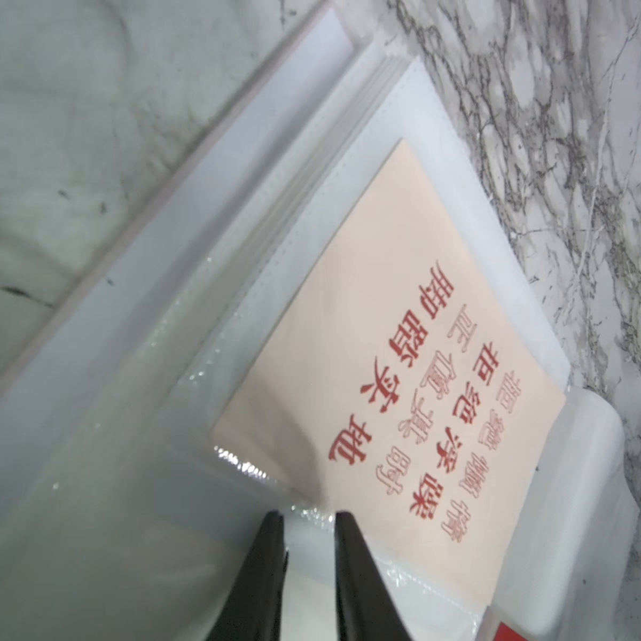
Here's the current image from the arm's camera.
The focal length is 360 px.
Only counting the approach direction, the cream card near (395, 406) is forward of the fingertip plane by 0.031 m.
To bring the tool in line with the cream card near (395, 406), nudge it right.
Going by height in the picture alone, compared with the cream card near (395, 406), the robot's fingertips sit lower.
